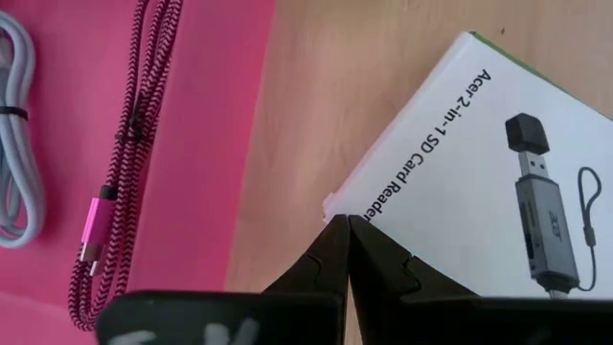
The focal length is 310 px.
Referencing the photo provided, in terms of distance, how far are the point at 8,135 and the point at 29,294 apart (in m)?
0.071

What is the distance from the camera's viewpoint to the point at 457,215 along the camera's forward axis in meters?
0.096

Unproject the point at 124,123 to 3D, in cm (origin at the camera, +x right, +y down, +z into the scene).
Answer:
(-8.0, -2.3, 13.3)

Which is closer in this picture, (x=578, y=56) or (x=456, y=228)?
(x=456, y=228)

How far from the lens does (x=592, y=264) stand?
0.092 meters

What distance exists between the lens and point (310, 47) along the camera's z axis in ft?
0.434

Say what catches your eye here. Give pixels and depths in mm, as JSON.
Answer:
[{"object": "white card box", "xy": [488, 182], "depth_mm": 95}]

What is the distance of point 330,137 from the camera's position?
127 millimetres

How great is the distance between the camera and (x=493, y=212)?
0.094 m

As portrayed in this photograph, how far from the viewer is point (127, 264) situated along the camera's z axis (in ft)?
0.420

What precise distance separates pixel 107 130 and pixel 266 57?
80 millimetres

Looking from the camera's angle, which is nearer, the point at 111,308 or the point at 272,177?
the point at 111,308

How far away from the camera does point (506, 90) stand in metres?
0.095

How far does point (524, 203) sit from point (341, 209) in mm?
55

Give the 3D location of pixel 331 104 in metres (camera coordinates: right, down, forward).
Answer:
(0.009, -0.029, 0.128)

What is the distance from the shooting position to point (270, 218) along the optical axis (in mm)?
128

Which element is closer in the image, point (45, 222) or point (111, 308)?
point (111, 308)

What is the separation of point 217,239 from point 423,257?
0.262 ft
